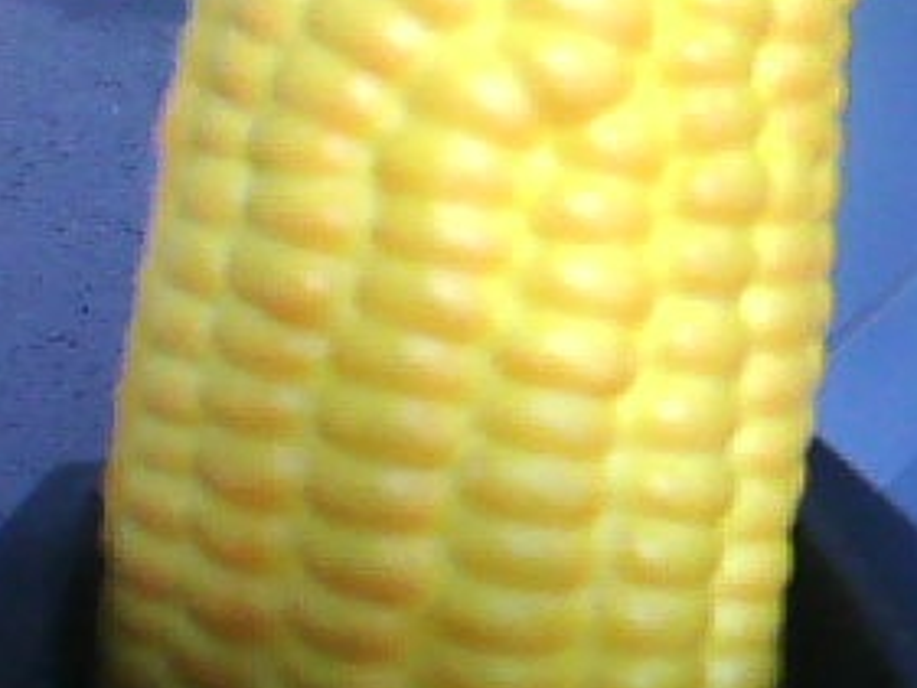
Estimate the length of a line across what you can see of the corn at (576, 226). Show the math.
Physical span ~ 4.3 cm
Edges: (157, 193), (831, 247)
Span in pixels = sqrt((831 - 157)**2 + (247 - 193)**2) = 676 px
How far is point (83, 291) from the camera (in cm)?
59.1
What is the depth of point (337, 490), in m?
0.092
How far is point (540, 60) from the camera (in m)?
0.092
